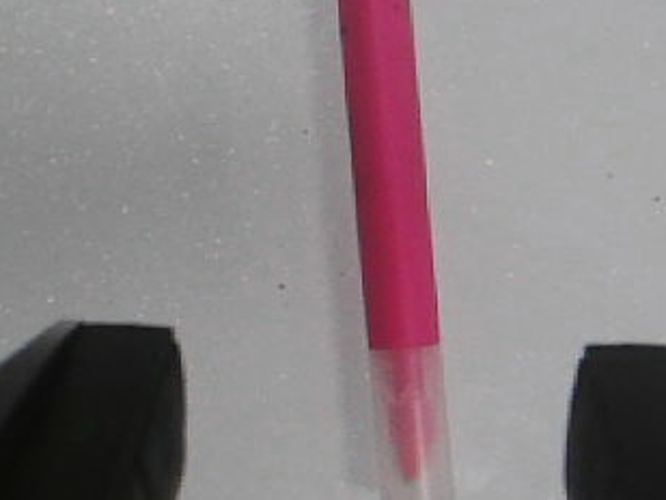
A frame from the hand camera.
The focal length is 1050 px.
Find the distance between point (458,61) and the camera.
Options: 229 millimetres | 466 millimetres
229 millimetres
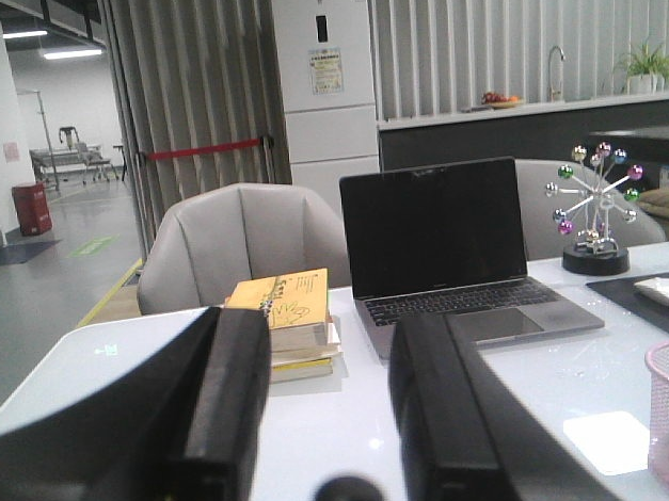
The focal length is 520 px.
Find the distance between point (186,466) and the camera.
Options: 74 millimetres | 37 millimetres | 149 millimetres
74 millimetres
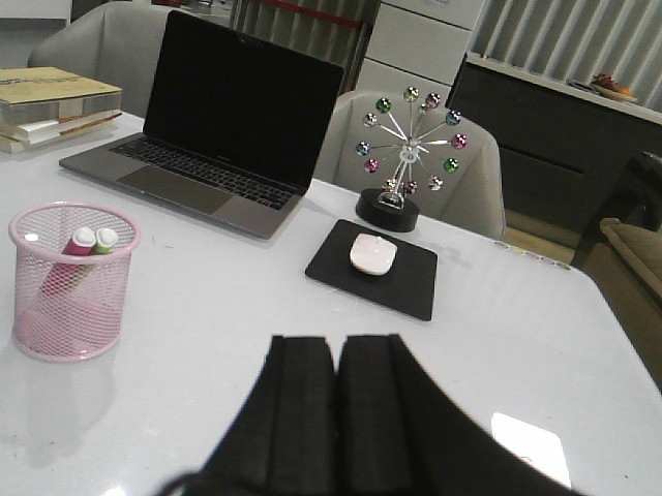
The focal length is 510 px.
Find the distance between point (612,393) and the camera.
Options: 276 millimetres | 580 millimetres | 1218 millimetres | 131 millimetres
580 millimetres
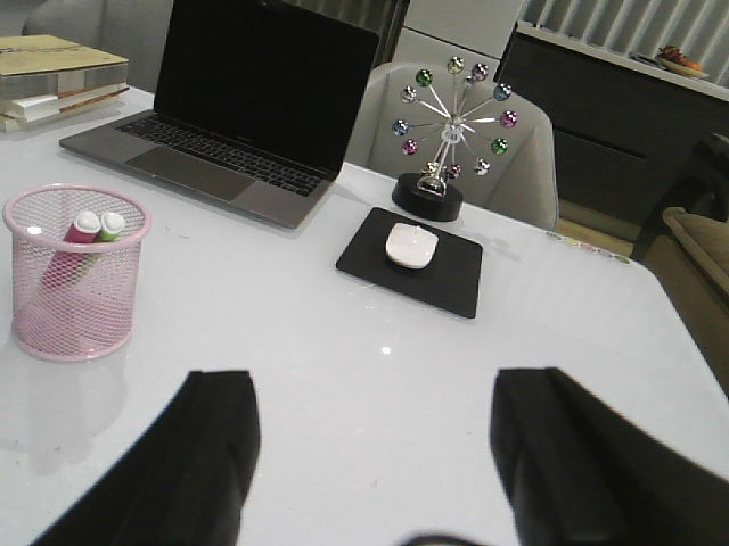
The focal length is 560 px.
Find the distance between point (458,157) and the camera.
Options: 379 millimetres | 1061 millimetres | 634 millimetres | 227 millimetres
1061 millimetres
